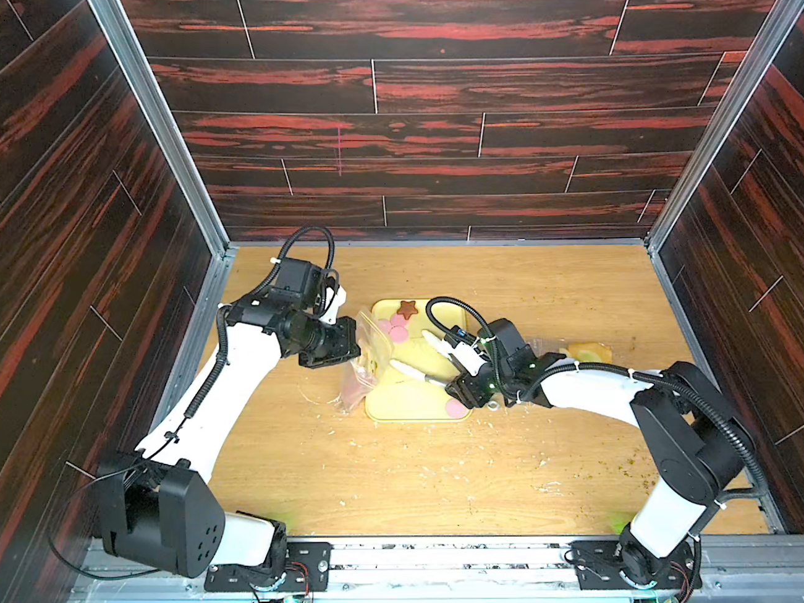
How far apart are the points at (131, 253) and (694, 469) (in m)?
0.974
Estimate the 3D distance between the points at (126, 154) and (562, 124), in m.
0.877
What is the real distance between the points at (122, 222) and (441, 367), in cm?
69.2
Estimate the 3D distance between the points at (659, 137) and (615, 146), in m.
0.092
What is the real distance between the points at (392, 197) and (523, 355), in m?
0.550
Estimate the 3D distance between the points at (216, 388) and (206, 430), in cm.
4.5
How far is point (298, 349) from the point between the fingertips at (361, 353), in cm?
16.6
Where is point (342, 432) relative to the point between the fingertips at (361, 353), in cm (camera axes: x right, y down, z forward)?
-5.0, 17.2, 9.8
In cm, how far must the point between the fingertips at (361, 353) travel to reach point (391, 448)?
21.4
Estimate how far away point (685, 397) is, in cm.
53.6
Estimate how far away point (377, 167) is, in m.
1.050
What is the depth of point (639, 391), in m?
0.519
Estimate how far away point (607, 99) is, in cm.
92.2
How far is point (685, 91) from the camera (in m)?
0.917
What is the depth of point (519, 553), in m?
0.778
